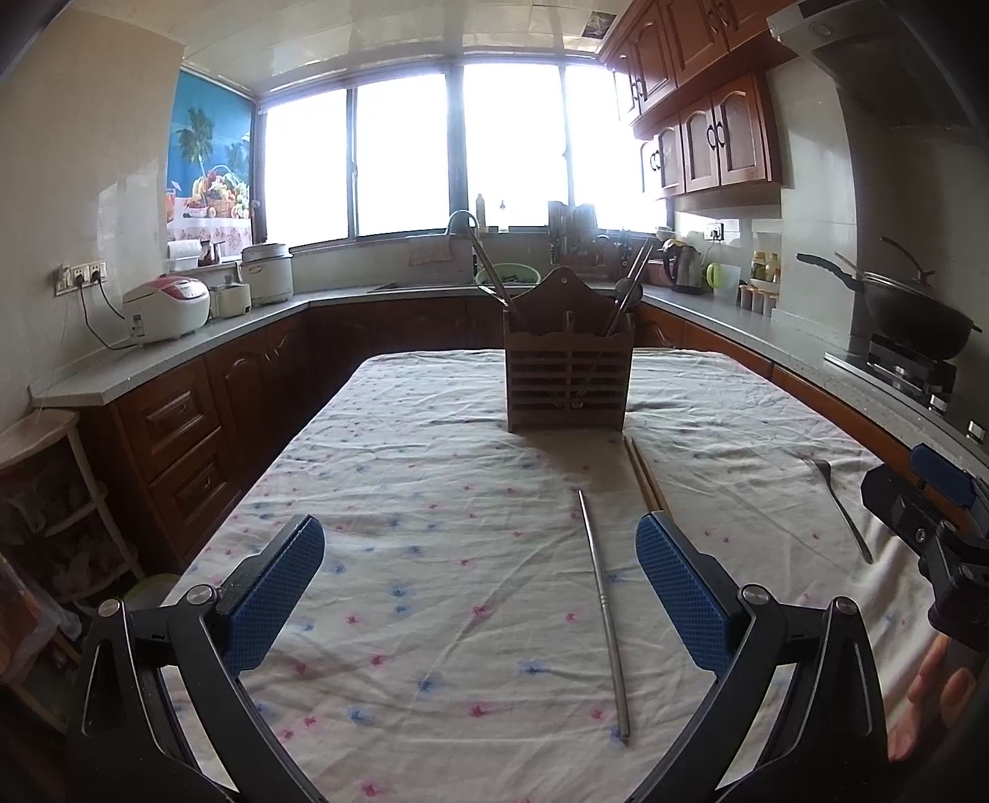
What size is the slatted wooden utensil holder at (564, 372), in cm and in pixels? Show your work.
Physical size ≈ 19.3 cm
Opposite edges: (568, 268), (570, 428)
Size in pixels = √((570 - 568)² + (428 - 268)²) = 160 px
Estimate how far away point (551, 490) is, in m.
0.33
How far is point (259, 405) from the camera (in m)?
1.22
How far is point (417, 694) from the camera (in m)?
0.16
